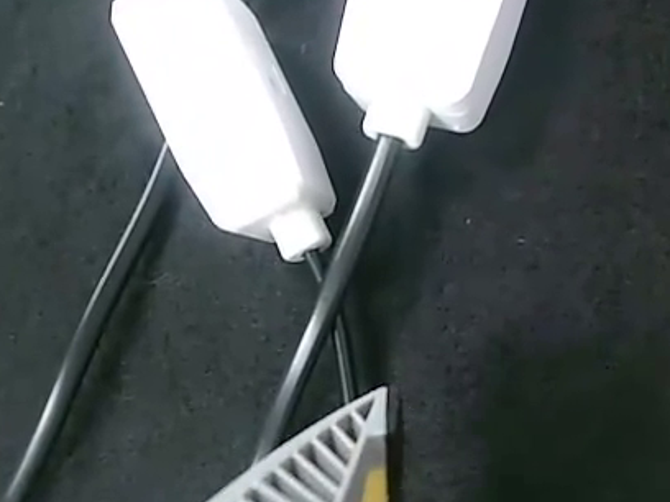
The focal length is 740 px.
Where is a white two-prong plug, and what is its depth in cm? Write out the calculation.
Position in the image: (224, 105)
Edge pixels: (169, 143), (288, 87)
Apparent size = sqrt((288 - 169)^2 + (143 - 87)^2) = 132 px
Real size: about 2.7 cm
Distance from the camera = focal length * real size / apparent size = 740 * 2.7 / 132 = 15.1 cm
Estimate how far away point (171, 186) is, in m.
0.168
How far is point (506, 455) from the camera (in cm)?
14.3
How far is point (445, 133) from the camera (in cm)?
15.6
